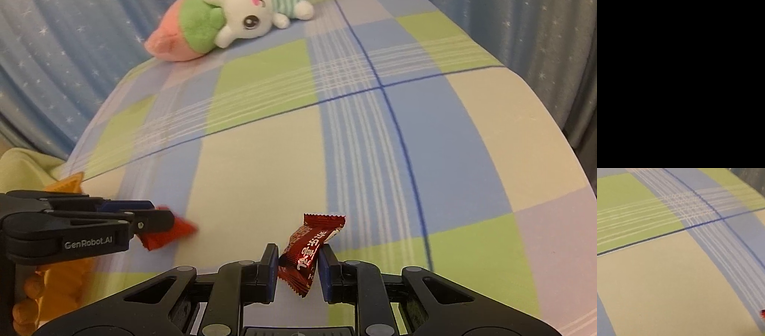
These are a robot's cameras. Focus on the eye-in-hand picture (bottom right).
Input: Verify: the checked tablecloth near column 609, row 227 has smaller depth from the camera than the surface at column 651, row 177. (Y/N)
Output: Y
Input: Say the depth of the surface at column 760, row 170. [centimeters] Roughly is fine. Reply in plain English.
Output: The surface at column 760, row 170 sits 116 centimeters from the camera.
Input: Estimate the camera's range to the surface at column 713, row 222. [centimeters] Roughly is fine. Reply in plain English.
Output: Measured from the camera, the surface at column 713, row 222 is 35 centimeters away.
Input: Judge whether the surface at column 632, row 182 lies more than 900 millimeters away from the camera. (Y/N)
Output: N
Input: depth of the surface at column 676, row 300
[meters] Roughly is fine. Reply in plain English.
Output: Looking through the camera, the surface at column 676, row 300 is about 0.24 meters away.
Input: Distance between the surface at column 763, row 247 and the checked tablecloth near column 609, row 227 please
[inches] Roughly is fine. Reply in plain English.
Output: The distance from the surface at column 763, row 247 to the checked tablecloth near column 609, row 227 is 9 inches.
